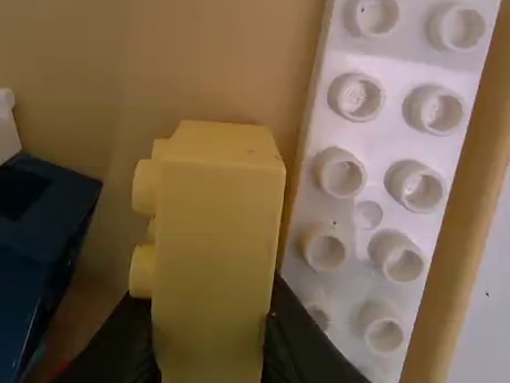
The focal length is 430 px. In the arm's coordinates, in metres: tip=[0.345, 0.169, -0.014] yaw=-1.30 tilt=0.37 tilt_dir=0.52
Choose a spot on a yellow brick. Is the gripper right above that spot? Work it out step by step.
Yellow brick: pixel (218, 248)
Spot straight below the gripper: (207, 287)
Offset right in the picture ≈ 0.004 m
Offset up in the picture ≈ 0.017 m
Picture right, in the arm's axes = (cos(yaw), sin(yaw)) = (cos(-1.30), sin(-1.30)) = (0.267, -0.964)
Picture up, in the arm's axes = (-sin(yaw), cos(yaw)) = (0.964, 0.267)
Move = offset right * picture right + offset up * picture up = 0.004 * (0.267, -0.964) + 0.017 * (0.964, 0.267) = (0.017, 0.001) m
Goal = tip + move = (0.345, 0.169) + (0.017, 0.001) = (0.362, 0.170) m
Length of the move = sqrt(0.017^2 + 0.001^2) = 0.017 m
Lined up (within 0.02 m)? 0.017 < 0.02, so yes
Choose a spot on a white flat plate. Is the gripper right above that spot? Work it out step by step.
White flat plate: pixel (394, 160)
Spot straight below the gripper: (207, 287)
Offset right in the picture ≈ 0.040 m
Offset up in the picture ≈ 0.027 m
Picture right, in the arm's axes = (cos(yaw), sin(yaw)) = (cos(-1.30), sin(-1.30)) = (0.267, -0.964)
Picture up, in the arm's axes = (-sin(yaw), cos(yaw)) = (0.964, 0.267)
Move = offset right * picture right + offset up * picture up = 0.040 * (0.267, -0.964) + 0.027 * (0.964, 0.267) = (0.037, -0.031) m
Goal = tip + move = (0.345, 0.169) + (0.037, -0.031) = (0.382, 0.138) m
Length of the move = sqrt(0.037^2 + (-0.031)^2) = 0.048 m
Lined up (within 0.02 m)? 0.048 >= 0.02, so no
